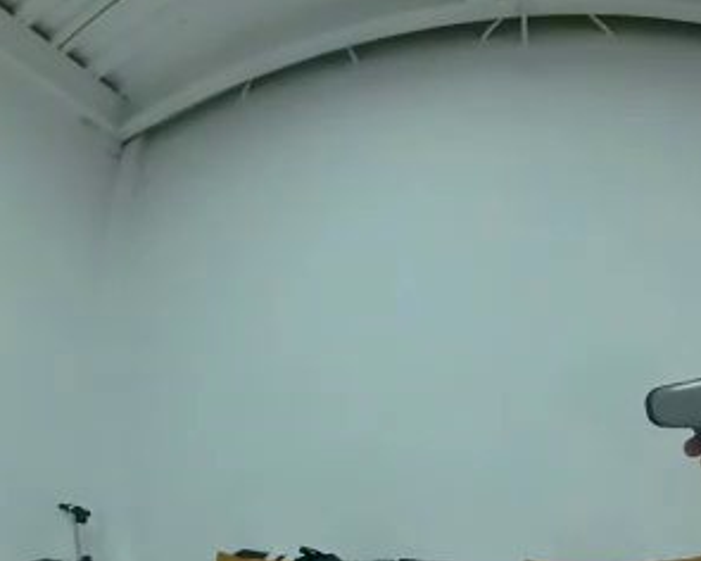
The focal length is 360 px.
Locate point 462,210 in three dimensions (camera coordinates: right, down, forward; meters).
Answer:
(0.418, -0.280, 1.372)

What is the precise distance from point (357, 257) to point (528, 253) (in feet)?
2.108

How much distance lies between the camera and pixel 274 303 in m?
1.500

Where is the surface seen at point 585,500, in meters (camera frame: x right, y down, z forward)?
(0.769, 0.678, 0.859)

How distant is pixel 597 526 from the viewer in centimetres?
81.0

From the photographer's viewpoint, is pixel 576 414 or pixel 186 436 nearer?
pixel 576 414

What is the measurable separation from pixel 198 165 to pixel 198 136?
223 mm

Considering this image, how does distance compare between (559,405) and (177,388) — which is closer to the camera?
(559,405)

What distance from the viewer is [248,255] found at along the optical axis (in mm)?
1631

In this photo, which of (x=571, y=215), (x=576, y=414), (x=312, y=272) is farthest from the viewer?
(x=312, y=272)

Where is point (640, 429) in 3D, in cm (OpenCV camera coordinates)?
(95.9, 43.5, 88.5)

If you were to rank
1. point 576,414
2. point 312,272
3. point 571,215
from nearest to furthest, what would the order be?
point 576,414 < point 571,215 < point 312,272

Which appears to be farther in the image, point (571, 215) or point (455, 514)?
point (571, 215)

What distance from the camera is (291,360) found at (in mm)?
1387

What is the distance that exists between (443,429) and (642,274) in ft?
3.008

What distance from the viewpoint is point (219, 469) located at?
1.330 meters

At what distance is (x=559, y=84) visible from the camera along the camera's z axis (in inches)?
56.94

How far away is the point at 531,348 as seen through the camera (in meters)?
1.107

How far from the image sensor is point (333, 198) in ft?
5.183

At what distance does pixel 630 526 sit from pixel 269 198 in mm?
1955

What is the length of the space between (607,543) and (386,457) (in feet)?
2.752

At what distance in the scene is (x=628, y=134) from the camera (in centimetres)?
126.5

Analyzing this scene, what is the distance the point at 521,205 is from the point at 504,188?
95 mm
